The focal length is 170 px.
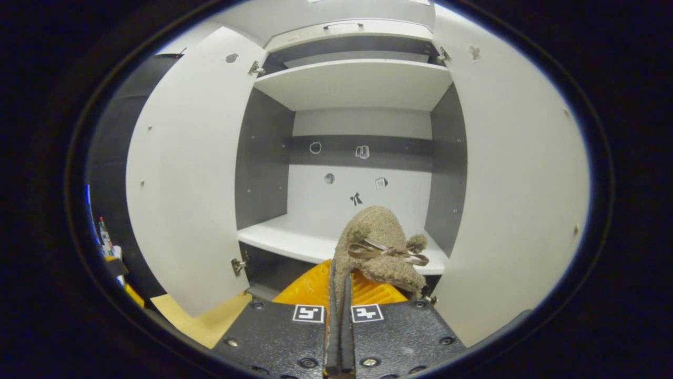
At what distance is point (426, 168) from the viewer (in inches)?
18.34

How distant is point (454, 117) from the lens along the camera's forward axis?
25.7 cm

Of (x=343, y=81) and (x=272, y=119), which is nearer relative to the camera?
(x=343, y=81)

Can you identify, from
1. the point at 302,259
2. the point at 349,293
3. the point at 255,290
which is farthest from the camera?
the point at 255,290

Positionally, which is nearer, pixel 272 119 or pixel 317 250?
pixel 317 250

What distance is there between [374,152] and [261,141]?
343 millimetres

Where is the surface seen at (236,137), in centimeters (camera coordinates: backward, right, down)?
(-32.0, -23.4, -14.8)

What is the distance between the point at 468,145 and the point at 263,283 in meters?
0.625

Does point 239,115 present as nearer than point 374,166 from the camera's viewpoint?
Yes

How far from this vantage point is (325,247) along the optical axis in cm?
33.9

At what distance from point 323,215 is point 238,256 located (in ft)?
1.041

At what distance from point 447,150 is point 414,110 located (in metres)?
0.228

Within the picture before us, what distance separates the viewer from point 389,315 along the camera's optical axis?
0.055 m

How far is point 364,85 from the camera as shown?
339mm

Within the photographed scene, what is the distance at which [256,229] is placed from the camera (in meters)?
0.398

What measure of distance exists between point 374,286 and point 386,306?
3.1 centimetres

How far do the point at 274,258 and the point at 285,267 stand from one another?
0.180 feet

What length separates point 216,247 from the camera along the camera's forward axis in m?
0.281

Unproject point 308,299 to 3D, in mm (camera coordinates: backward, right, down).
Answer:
(-78, -17, 70)

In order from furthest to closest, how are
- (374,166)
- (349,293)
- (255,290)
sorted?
(374,166)
(255,290)
(349,293)

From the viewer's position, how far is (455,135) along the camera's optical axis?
0.887 ft

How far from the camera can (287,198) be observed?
0.602 metres

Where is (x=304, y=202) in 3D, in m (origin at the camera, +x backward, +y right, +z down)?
(-0.588, -0.118, 0.036)
